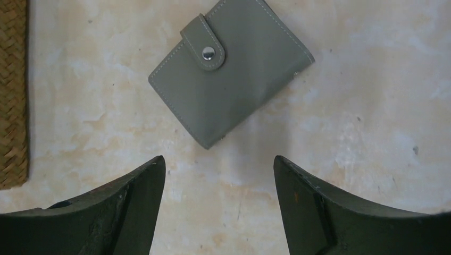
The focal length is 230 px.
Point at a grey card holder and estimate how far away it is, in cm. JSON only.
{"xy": [239, 56], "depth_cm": 16.6}
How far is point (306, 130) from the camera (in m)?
0.18
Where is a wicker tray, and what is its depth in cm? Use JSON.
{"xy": [13, 82], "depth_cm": 21.2}
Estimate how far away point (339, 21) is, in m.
0.16
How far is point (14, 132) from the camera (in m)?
0.22
